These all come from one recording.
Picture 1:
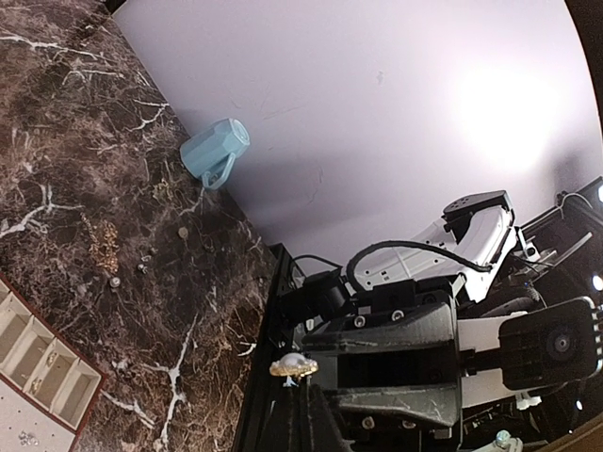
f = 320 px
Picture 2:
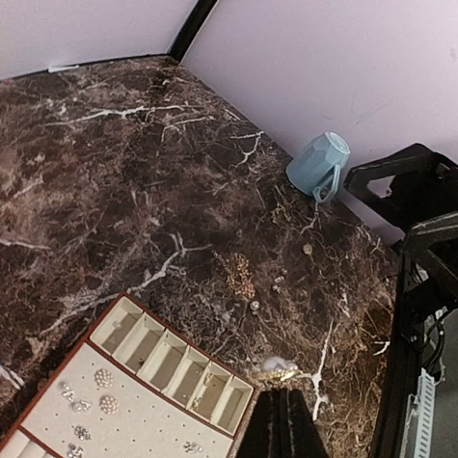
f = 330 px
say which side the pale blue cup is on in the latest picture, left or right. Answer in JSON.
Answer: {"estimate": "right"}
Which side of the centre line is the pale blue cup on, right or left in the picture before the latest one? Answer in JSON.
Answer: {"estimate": "left"}
